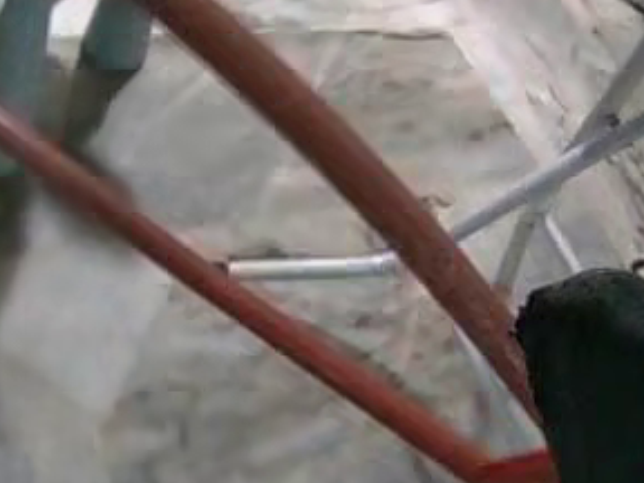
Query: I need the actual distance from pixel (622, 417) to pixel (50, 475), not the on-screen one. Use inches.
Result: 33.9
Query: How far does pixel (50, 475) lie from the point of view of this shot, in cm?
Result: 86.6
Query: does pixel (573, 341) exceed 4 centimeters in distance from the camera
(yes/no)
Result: yes
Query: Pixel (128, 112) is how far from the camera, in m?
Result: 1.147
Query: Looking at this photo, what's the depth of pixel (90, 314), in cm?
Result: 97.5
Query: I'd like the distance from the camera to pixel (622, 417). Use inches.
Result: 3.4
